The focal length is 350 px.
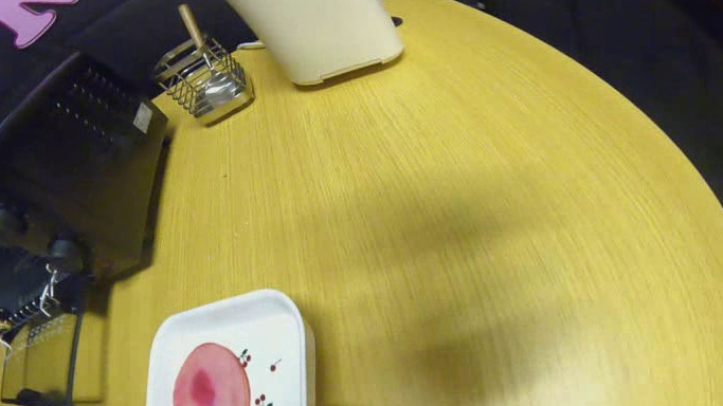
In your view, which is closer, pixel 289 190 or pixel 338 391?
pixel 338 391

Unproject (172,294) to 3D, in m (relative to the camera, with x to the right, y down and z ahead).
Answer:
(-0.151, 0.078, 0.238)

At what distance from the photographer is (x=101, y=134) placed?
265 mm

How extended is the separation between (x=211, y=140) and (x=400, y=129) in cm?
20.5

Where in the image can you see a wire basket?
(205, 81)

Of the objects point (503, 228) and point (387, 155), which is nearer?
point (503, 228)

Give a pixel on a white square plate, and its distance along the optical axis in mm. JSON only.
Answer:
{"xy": [257, 326], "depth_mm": 174}

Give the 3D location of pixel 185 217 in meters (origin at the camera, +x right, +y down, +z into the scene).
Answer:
(-0.157, 0.008, 0.286)

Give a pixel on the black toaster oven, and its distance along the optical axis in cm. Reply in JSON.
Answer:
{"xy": [73, 158], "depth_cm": 22.0}

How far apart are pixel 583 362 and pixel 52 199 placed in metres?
0.371

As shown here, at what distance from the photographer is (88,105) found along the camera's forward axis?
0.259 metres

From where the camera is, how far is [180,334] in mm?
183

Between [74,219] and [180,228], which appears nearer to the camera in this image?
[74,219]

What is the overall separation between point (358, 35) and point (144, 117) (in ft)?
0.871

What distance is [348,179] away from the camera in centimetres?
25.3

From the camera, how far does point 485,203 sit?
0.698ft

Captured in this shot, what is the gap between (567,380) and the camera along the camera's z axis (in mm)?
137

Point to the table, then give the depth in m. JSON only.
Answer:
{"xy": [469, 242], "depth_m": 0.200}

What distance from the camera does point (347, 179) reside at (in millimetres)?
254

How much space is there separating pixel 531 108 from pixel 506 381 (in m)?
0.231

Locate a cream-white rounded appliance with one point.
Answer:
(315, 15)

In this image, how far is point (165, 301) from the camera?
0.235m
